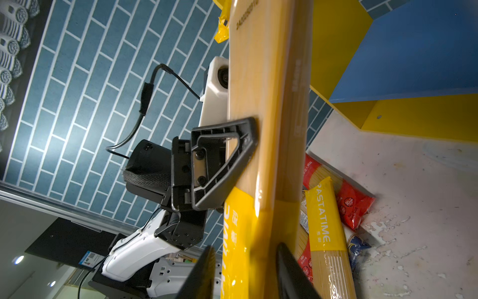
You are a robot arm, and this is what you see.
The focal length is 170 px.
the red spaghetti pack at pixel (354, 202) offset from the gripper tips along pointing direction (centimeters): 23
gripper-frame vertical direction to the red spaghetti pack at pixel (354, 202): down
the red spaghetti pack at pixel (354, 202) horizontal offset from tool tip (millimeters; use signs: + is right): 250
